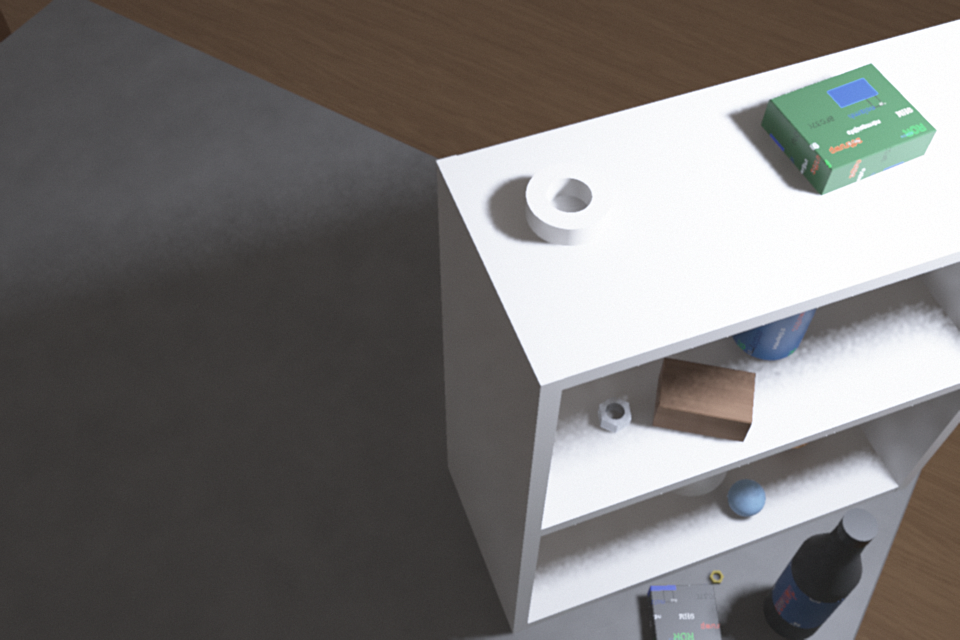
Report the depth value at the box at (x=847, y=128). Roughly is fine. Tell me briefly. It's about 75 centimetres away.
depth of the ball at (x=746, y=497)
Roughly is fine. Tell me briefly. Its depth is about 112 centimetres.
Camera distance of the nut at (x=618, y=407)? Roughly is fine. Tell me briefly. The camera is 93 centimetres from the nut at (x=618, y=407).
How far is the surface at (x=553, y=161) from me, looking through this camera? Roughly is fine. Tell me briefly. Its depth is about 77 centimetres.
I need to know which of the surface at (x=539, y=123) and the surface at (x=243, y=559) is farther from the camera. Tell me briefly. Looks like the surface at (x=539, y=123).
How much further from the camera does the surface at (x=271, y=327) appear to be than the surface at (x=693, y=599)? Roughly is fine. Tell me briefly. The surface at (x=271, y=327) sits 21 centimetres further back.
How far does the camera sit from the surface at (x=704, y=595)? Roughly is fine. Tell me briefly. Depth: 108 centimetres.
